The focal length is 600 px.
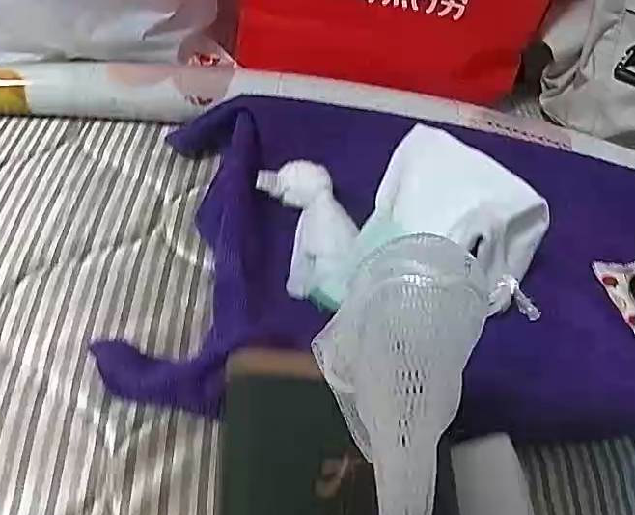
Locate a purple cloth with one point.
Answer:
(571, 344)

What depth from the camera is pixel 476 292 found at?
124 millimetres

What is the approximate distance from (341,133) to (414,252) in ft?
0.816

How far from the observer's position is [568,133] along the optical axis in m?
0.416

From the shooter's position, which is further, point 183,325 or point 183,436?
point 183,325

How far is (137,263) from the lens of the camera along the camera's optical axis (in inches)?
11.87

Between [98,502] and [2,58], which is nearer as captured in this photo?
[98,502]

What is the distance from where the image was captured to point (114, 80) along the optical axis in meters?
0.358

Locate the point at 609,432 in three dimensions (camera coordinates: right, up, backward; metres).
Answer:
(0.146, -0.086, -0.262)

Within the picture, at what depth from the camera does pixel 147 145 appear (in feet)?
1.215

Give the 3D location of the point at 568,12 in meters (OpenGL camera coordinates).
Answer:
(0.205, 0.216, -0.444)

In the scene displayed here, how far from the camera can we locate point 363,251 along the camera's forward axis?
28.9cm

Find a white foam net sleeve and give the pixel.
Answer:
[403, 394]

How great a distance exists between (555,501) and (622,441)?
6.3 cm

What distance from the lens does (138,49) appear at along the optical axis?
36.9 cm

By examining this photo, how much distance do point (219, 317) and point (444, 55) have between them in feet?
0.981

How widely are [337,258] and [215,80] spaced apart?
155 millimetres

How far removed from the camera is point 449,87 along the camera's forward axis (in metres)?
0.457

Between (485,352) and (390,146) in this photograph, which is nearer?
(485,352)
